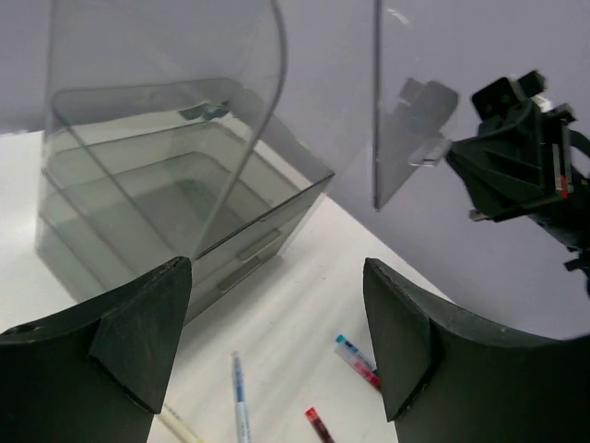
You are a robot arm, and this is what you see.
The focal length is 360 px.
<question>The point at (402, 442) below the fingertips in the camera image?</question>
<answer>Yes.</answer>
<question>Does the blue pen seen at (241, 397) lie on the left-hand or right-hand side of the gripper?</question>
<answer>Left.</answer>
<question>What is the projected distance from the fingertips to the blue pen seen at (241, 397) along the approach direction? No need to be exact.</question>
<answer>About 11 millimetres.</answer>
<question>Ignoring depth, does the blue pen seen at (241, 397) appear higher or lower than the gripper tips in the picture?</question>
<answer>Lower.</answer>
